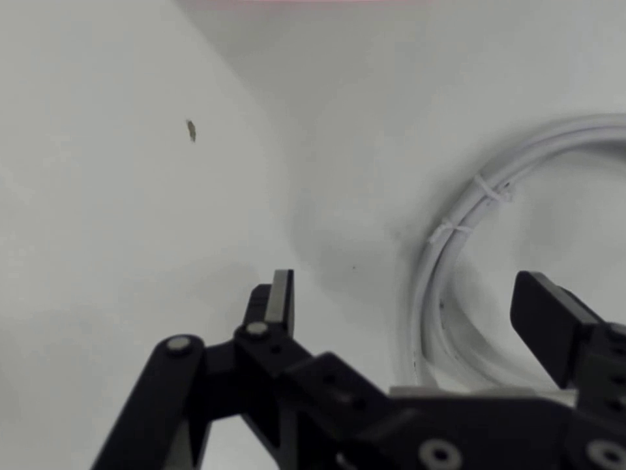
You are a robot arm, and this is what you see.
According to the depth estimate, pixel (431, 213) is 16.8 cm from the camera.
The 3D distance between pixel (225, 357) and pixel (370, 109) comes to 9.8 cm.
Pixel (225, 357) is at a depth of 11.4 cm.
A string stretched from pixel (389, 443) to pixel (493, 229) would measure 11.7 cm.
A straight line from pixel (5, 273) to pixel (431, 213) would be 16.9 cm long.
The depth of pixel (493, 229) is 16.8 cm.
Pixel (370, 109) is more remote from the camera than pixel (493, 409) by 7.5 cm.
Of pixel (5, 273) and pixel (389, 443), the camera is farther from pixel (5, 273).
